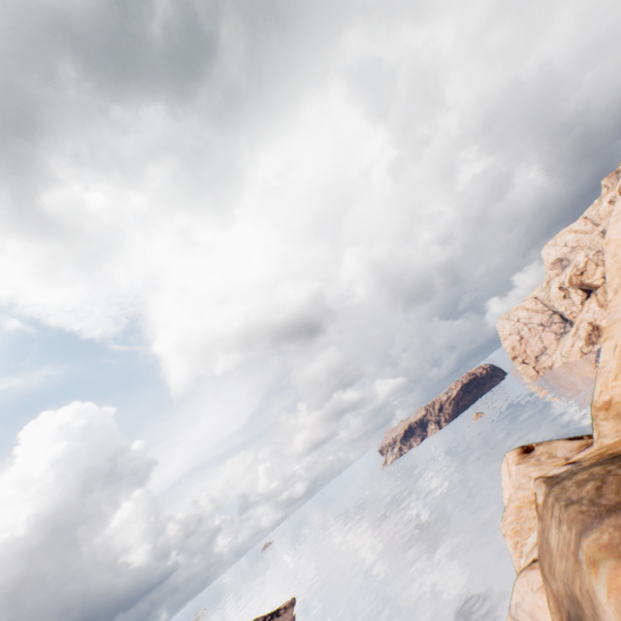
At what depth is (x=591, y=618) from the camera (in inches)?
183

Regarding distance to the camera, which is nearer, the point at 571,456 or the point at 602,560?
the point at 602,560

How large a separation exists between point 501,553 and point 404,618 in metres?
20.1

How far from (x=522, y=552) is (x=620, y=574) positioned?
1283cm

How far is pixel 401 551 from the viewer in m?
76.6

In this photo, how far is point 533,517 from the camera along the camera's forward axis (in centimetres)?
1526

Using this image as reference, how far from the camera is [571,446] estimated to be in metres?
18.3

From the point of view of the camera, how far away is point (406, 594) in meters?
58.8

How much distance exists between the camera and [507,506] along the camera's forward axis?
17656mm

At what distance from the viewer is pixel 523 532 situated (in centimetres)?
1506

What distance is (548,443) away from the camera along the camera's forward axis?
2095 cm

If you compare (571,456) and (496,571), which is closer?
(571,456)

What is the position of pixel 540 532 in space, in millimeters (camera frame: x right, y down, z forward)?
(4978, 4789, 6707)

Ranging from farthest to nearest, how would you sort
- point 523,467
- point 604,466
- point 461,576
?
point 461,576 → point 523,467 → point 604,466

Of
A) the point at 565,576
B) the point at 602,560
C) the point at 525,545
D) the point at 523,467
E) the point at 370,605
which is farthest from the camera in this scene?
the point at 370,605

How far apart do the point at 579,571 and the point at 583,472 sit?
2041mm

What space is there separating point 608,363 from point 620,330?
1285mm

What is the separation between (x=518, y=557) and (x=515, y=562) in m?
0.44

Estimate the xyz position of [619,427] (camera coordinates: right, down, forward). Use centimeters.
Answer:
(1026, 388, 1031)

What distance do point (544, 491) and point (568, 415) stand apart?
309 ft

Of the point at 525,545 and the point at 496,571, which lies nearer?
the point at 525,545

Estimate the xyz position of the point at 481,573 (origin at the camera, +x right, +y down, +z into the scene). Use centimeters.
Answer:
(2691, 4139, 4878)

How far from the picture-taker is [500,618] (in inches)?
1540
